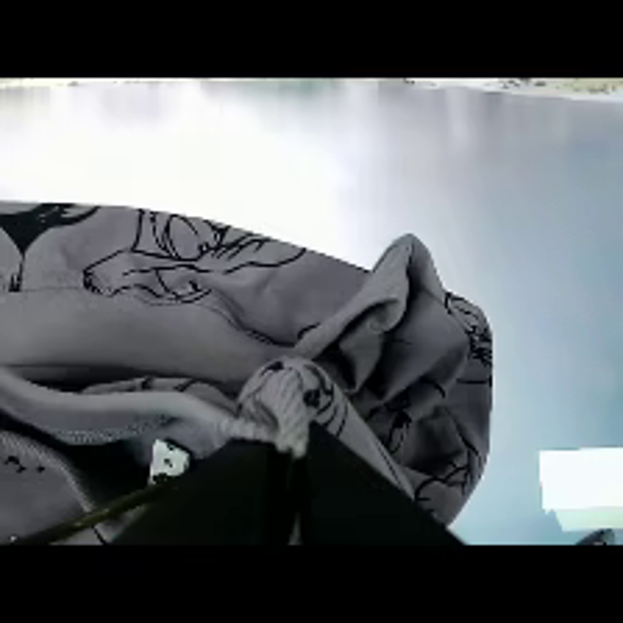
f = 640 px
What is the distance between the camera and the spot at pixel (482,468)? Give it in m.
0.415
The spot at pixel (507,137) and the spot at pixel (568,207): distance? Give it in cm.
6.5
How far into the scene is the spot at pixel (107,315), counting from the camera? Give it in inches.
16.1
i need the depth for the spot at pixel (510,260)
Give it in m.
0.445
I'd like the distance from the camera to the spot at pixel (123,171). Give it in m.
0.438
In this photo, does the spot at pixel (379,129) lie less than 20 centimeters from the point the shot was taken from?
nope
